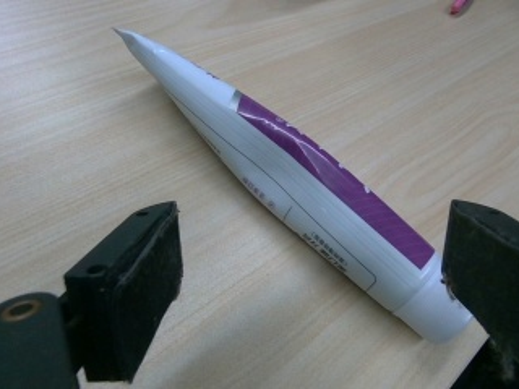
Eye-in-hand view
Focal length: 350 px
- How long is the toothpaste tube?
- 7.6 in
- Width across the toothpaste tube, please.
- 1.4 in
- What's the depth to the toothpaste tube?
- 5.5 in
